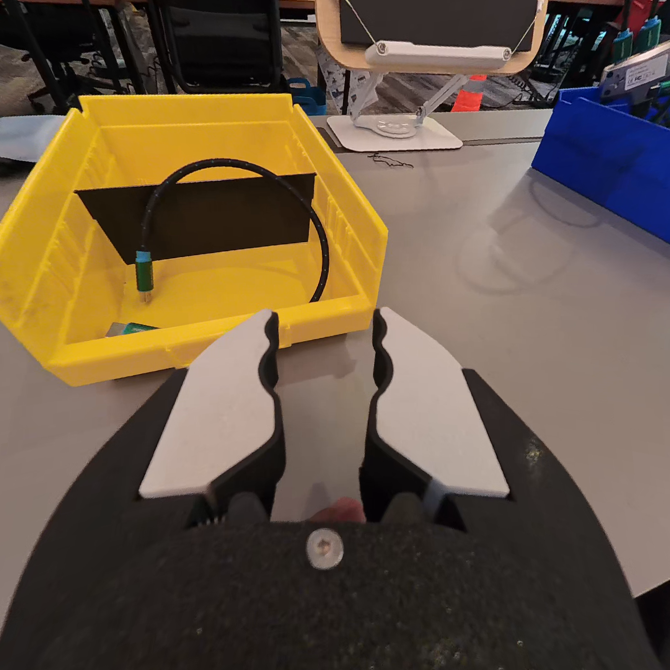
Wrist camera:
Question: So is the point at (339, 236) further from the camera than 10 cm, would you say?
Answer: Yes.

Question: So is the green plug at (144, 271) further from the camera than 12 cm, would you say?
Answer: Yes.

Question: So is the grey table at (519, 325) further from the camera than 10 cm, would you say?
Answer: Yes.

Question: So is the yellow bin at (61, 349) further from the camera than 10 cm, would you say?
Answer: Yes.

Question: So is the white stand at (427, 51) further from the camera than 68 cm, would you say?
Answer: No.

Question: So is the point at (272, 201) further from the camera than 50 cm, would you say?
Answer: No.

